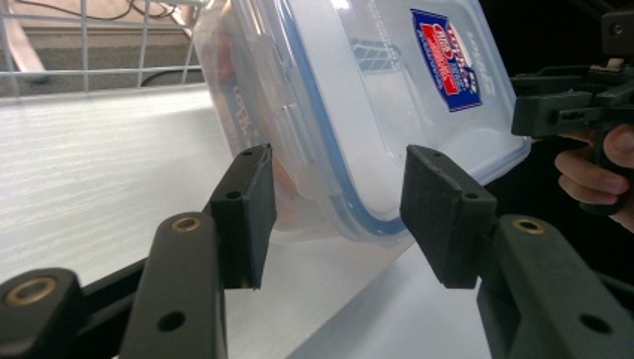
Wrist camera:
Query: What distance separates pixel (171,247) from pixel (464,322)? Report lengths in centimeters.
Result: About 48.7 cm
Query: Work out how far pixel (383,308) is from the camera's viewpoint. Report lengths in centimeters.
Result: About 40.3 cm
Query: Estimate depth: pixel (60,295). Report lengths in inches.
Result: About 2.1 in
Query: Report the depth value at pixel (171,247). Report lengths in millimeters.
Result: About 65 mm
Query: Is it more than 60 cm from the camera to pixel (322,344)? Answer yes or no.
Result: No
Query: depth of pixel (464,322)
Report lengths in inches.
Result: About 17.7 in
